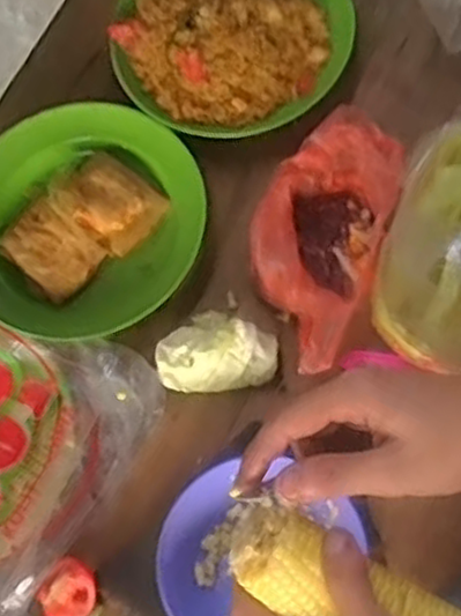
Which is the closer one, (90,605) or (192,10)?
(90,605)

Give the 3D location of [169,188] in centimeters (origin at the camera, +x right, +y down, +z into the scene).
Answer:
(-5.4, -10.7, 75.3)

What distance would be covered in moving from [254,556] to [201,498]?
8.61 inches

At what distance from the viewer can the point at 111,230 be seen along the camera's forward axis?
736mm

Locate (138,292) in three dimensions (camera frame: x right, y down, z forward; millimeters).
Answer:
(-81, -12, 729)

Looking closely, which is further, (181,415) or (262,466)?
(181,415)

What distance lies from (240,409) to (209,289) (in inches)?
4.57

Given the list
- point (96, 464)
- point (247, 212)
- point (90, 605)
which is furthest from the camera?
point (247, 212)

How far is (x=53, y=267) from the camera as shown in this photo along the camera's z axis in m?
0.736

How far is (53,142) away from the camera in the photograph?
773mm

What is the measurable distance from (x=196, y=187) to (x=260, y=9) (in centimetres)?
17.8

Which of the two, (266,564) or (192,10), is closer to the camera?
(266,564)

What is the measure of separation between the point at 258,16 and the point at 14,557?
0.517 m

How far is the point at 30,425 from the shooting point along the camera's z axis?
0.697m

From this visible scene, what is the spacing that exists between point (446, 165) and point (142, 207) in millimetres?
277

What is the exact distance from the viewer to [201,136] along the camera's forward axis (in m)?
0.744

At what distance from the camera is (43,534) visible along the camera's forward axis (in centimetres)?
65.3

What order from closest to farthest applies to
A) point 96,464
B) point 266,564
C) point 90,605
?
point 266,564 < point 90,605 < point 96,464

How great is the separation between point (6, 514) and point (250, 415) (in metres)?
0.215

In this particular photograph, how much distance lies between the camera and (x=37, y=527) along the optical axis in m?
0.657

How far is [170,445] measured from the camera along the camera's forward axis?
0.671 m

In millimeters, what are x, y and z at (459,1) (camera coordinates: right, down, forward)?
(202, -268, 722)

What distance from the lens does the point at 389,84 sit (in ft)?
2.579
